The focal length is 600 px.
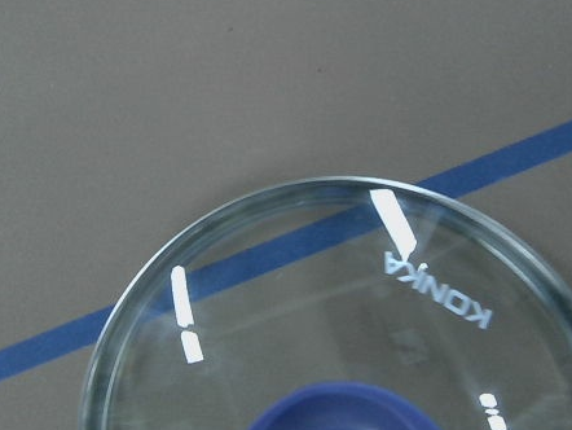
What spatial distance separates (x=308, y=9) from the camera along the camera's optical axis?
216 millimetres

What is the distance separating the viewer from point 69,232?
221 millimetres

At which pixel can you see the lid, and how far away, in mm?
(436, 294), 205 mm

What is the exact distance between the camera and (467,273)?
0.204 m

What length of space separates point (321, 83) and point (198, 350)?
10.4cm

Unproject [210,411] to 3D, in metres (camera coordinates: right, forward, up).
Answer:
(-0.026, 0.212, -0.067)

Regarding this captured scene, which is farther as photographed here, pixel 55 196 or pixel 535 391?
pixel 55 196

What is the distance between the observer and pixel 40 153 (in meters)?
0.223

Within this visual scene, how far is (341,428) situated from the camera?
0.584 ft

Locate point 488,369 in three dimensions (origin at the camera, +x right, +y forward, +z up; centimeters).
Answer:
(6.8, 20.2, -5.2)

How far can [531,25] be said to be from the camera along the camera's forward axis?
0.681 feet

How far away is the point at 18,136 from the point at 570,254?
20.1 cm

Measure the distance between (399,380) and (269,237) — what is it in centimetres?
6.5

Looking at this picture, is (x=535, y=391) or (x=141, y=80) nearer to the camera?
(x=535, y=391)

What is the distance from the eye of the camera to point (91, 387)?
21.5cm

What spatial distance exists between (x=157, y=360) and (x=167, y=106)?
90 mm

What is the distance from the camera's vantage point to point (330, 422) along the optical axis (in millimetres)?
179
